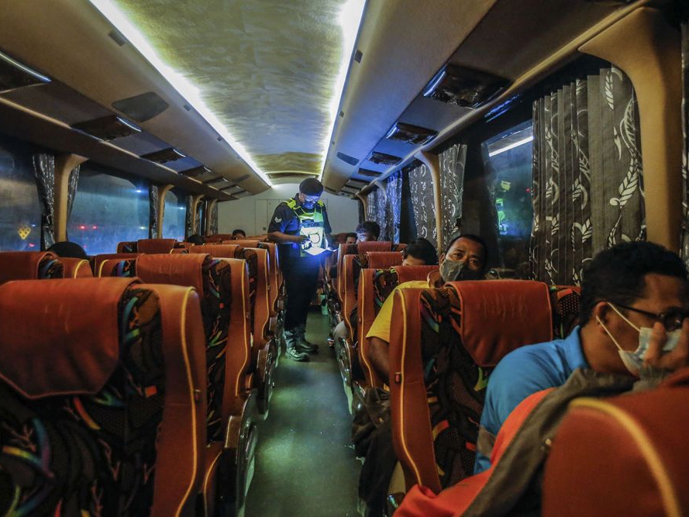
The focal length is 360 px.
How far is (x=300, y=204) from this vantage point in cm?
438

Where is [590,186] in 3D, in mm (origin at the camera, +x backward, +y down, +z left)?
(-2415, -484, -1654)

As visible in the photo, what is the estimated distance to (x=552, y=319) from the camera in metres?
1.37

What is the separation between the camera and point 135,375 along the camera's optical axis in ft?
3.10

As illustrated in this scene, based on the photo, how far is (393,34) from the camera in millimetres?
2713

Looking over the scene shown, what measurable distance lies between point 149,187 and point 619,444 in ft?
29.7

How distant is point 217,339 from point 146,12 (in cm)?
264

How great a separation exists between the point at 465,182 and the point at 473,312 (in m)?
3.79

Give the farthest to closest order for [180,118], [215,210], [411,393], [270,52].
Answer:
[215,210] → [180,118] → [270,52] → [411,393]

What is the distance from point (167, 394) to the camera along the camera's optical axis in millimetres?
960

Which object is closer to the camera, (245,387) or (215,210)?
(245,387)

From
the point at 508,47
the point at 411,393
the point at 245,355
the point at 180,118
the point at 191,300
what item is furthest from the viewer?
the point at 180,118

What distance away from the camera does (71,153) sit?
502 centimetres

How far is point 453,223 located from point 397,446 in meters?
3.83

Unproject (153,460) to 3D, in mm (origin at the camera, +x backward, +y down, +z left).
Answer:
(-971, 547, 520)

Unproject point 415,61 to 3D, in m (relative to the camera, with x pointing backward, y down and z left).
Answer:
(-2.87, -1.57, -0.56)

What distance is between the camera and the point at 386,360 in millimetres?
1683

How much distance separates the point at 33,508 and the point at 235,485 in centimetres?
57

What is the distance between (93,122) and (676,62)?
5.05m

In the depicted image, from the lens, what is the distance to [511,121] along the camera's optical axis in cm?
372

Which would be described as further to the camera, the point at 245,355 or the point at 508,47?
the point at 508,47

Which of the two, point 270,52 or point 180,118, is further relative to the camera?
point 180,118

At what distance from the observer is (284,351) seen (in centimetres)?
454
